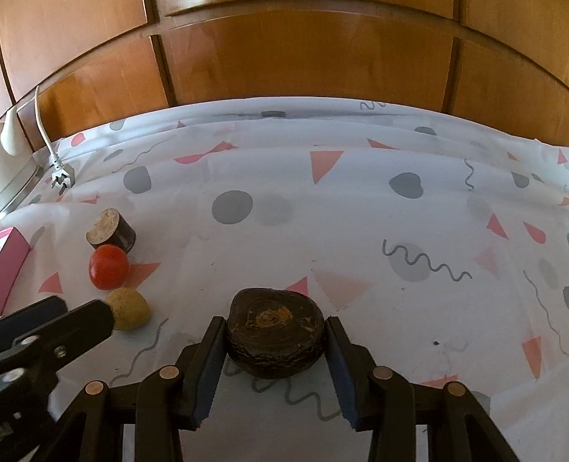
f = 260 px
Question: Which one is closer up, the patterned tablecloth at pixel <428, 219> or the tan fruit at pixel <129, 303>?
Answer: The tan fruit

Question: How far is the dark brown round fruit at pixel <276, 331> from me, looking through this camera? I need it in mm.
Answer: 99 mm

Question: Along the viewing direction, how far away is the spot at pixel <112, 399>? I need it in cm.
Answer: 5.6 cm

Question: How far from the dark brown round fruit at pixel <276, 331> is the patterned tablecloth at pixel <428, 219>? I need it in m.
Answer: 0.145 m

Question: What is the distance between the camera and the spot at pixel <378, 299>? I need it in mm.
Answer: 135 mm

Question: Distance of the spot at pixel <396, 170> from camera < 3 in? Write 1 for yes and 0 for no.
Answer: 0

